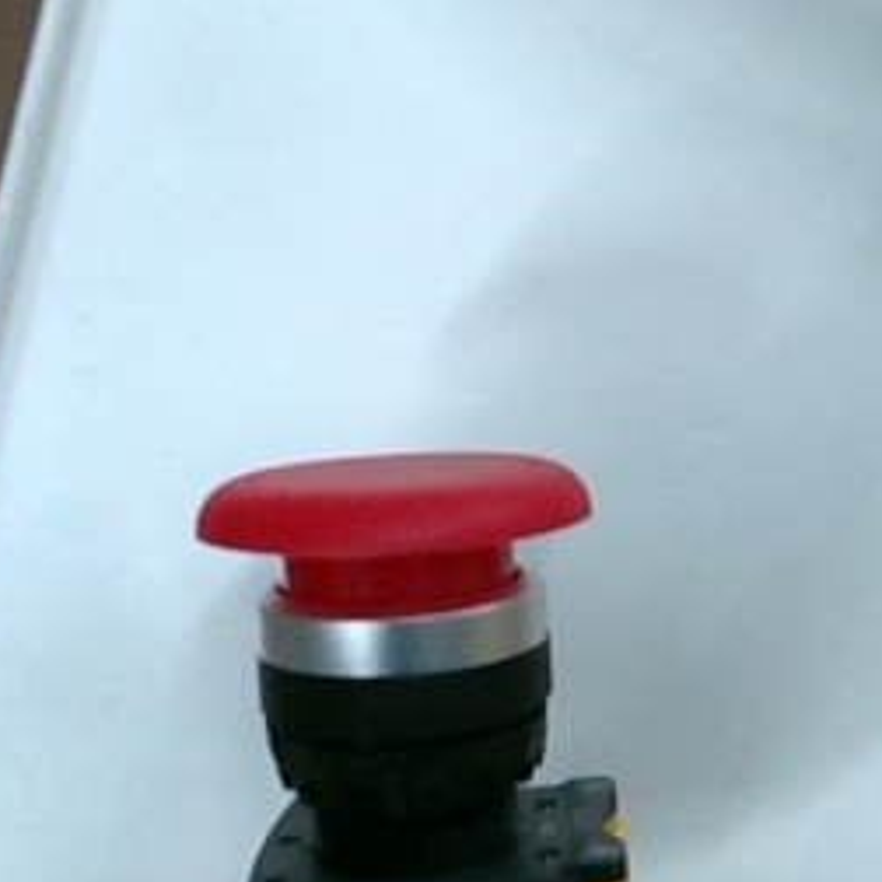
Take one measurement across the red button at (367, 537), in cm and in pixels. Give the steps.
Real span ≈ 3.4 cm
Endpoints: (215, 543), (555, 530)
Span in the image = √((555 - 215)² + (543 - 530)²) = 340 px
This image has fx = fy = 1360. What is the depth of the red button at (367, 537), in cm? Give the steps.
Distance = focal length · real span / span in the image = 1360 · 3.4 / 340 = 13.6 cm
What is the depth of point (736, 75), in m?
0.165
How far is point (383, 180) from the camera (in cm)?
16.7
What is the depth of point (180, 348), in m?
0.171
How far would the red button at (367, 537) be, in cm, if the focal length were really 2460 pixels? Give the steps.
Distance = focal length · real span / span in the image = 2460 · 3.4 / 340 = 24.6 cm
